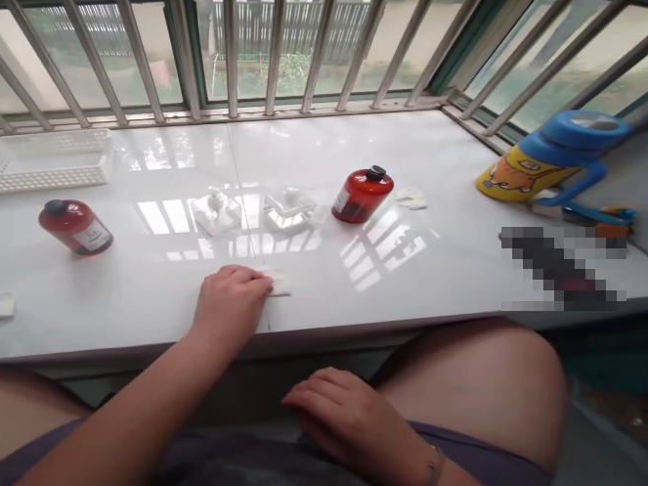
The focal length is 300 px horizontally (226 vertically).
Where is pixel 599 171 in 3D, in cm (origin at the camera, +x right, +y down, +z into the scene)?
(41.0, -15.7, 59.4)

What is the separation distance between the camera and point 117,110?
584mm

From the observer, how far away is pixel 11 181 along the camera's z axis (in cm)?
43.7

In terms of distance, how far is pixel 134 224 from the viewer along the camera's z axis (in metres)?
1.54

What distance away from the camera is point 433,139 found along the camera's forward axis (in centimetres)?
87.6

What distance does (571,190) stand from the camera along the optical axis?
2.089 feet

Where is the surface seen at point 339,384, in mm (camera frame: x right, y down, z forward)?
(10, 216, 424)

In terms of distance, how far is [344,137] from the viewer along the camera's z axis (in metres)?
0.86

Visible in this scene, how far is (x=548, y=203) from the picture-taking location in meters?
0.68

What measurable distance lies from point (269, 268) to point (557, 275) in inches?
17.27

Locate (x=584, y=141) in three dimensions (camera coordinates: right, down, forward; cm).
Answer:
(38.2, -21.3, 56.5)

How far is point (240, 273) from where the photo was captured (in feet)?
1.41

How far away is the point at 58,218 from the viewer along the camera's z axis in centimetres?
34.7
